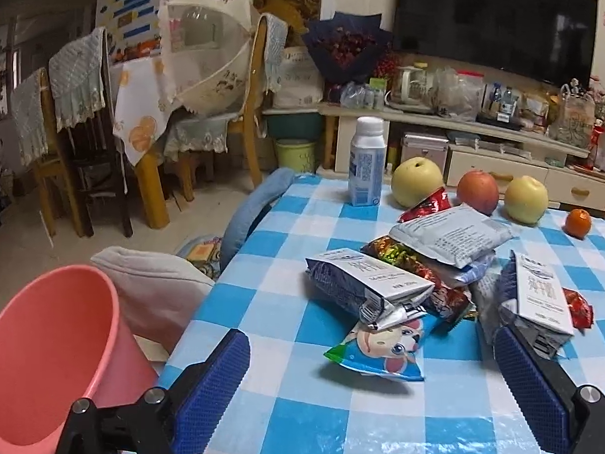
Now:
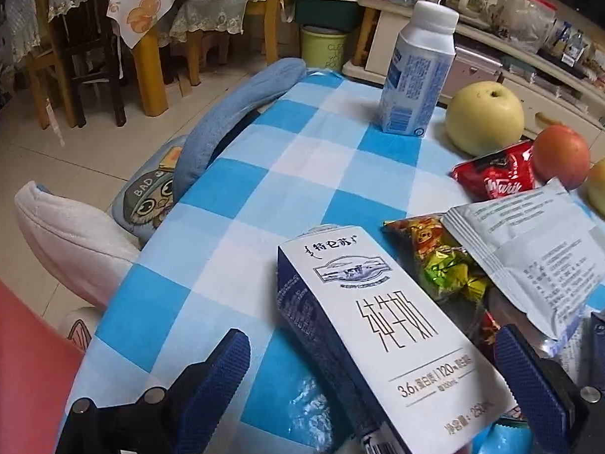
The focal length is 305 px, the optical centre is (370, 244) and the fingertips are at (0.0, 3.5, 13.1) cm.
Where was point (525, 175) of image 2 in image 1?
[444, 207]
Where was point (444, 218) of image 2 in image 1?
[389, 233]
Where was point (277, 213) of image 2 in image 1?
[299, 252]
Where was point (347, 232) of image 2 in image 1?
[340, 249]
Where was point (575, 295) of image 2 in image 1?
[468, 248]
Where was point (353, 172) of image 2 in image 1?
[338, 229]
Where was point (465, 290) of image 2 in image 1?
[405, 260]
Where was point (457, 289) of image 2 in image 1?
[401, 260]
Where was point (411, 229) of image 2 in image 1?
[374, 244]
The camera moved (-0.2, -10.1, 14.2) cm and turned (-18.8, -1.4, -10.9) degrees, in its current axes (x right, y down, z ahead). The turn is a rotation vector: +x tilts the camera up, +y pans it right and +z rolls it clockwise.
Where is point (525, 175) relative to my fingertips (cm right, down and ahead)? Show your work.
Same point in image 1: (444, 207)
Lens distortion: too large to triangulate
Depth ≈ 24.0 cm
Right of the camera ≈ 13.7 cm
Down from the camera ≈ -6.1 cm
Offset = (right, down, depth) - fingertips = (13.7, -6.1, 24.0) - (0.0, 3.5, 13.1) = (13.7, -9.6, 10.9) cm
Between the fingers? no
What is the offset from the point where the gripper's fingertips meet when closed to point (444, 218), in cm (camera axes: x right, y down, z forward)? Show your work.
Same point in image 1: (389, 233)
Lens distortion: small
With the camera's turn undone = (389, 233) rotated by (18.8, 1.4, 10.9) degrees = (410, 133)
Disparity in y = 133 - 218 = -85 px
Pixels from centre = 133 - 244 = -111 px
Depth = (focal length * move down - pixels from centre * move ahead) / disparity = (305 * (-10.1) - (-111) * 14.2) / (-85) = (-3080.5 - (-1576.2)) / (-85) = -1504.3 / (-85) = 17.7 cm
Right of the camera = (x - centre x) * depth / focal length = (444 - 370) * 17.7 / 305 = 4.3 cm
Down from the camera = (y - centre y) * depth / focal length = (218 - 244) * 17.7 / 305 = -1.5 cm
Offset = (right, down, depth) - fingertips = (4.3, -1.5, 17.7) - (0.0, 3.5, 13.1) = (4.3, -5.0, 4.6) cm
Between the fingers? no
